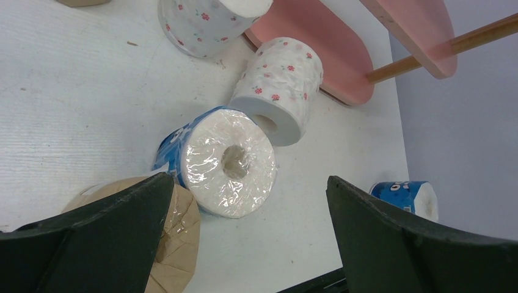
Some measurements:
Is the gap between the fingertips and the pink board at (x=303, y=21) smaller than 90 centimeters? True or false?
True
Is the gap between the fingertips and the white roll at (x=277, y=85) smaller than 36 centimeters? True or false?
True
